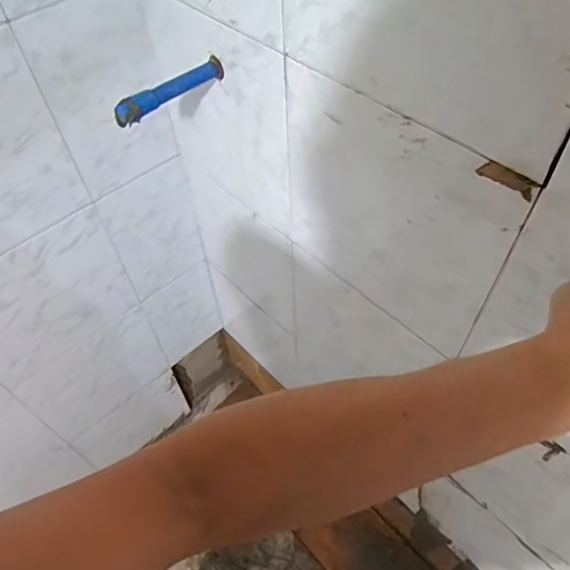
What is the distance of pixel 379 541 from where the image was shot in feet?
4.160

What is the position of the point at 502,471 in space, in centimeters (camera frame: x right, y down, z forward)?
(32.7, 28.0, 74.1)

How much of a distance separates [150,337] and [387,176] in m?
0.854

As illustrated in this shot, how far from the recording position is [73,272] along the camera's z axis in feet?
3.114

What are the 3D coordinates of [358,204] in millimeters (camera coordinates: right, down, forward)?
(91, -101, 614)

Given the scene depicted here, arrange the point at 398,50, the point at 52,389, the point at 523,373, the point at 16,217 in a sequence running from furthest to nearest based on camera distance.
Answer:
the point at 52,389 > the point at 16,217 > the point at 398,50 > the point at 523,373

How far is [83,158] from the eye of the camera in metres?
0.821

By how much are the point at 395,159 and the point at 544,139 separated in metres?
0.164

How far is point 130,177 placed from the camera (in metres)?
0.894

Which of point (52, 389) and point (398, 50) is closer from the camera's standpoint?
point (398, 50)

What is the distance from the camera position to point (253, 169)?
75.9 centimetres

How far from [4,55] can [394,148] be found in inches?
21.25

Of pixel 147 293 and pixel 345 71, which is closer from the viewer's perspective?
pixel 345 71

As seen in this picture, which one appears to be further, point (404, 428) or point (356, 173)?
point (356, 173)

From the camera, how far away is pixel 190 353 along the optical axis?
1399 mm

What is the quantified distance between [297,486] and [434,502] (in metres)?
0.798

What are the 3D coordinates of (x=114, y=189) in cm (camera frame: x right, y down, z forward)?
(-30.7, -17.3, 89.0)

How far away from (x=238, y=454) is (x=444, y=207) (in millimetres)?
342

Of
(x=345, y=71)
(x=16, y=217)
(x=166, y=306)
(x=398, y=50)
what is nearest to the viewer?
(x=398, y=50)

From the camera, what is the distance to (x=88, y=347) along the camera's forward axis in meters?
1.087

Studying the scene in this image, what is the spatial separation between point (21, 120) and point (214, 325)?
76.1cm

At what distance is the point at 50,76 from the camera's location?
69.3 cm

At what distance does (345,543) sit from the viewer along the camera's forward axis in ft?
4.267
